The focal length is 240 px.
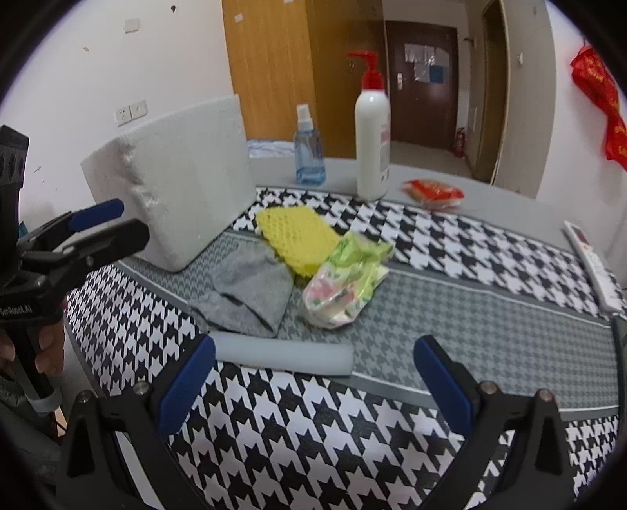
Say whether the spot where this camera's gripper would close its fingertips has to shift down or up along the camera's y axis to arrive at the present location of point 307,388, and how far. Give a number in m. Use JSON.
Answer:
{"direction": "down", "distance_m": 0.042}

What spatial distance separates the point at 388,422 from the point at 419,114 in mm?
3832

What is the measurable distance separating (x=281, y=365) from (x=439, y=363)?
0.336 feet

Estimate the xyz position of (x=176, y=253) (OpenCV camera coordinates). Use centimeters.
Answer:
(-14.4, -1.4, 22.3)

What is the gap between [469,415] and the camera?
55 mm

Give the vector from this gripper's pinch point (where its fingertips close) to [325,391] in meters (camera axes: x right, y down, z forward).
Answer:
(0.006, 0.043, 0.009)

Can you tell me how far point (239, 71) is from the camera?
110.6cm

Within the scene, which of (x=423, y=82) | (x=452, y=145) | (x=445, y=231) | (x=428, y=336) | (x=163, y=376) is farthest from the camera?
(x=452, y=145)

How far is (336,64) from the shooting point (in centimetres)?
119.3

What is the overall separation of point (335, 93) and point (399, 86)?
223.7 cm

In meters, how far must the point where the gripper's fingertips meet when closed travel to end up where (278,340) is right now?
0.04

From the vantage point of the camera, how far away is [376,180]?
0.28m

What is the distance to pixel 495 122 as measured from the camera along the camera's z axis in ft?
5.16

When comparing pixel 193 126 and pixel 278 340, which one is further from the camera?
pixel 193 126

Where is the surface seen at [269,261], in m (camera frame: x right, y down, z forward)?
(-0.041, -0.005, 0.215)

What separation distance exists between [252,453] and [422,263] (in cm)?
21.0

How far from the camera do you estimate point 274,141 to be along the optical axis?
1.36 m

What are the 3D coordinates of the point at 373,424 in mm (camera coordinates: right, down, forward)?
(35, 94, 118)

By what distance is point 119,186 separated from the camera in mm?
170

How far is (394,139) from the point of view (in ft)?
10.50

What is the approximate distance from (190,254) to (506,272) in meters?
0.34

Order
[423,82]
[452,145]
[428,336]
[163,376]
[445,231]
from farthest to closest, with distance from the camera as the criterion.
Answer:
[452,145]
[423,82]
[445,231]
[428,336]
[163,376]

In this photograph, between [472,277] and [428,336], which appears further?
[472,277]

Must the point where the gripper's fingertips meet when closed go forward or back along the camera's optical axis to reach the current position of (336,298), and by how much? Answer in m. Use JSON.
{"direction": "forward", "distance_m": 0.033}

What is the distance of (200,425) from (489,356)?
0.689 feet

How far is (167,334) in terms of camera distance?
177 millimetres

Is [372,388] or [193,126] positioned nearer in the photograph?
[372,388]
